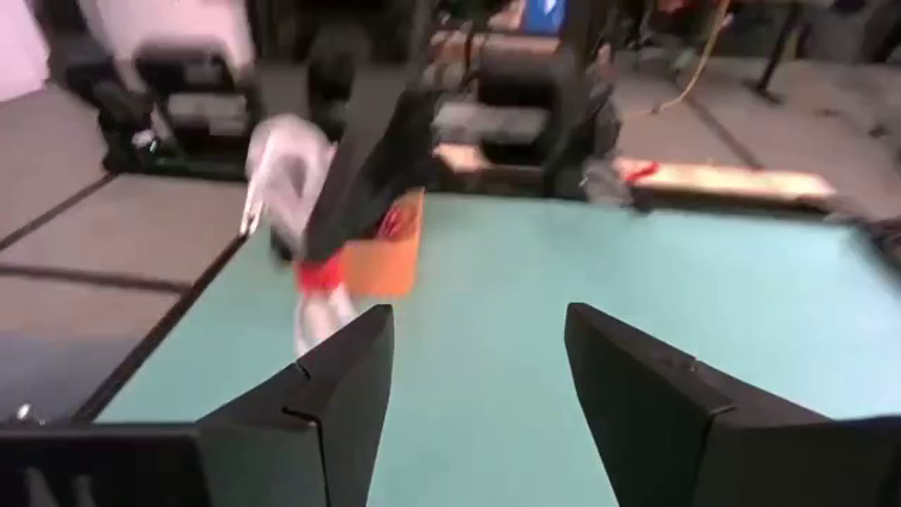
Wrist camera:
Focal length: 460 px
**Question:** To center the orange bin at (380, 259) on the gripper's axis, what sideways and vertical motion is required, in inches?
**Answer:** left 2.8, down 3.9

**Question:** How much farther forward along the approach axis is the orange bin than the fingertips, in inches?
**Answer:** 11.4

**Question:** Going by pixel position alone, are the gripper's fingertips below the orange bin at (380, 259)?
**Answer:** yes

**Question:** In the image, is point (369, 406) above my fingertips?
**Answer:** no

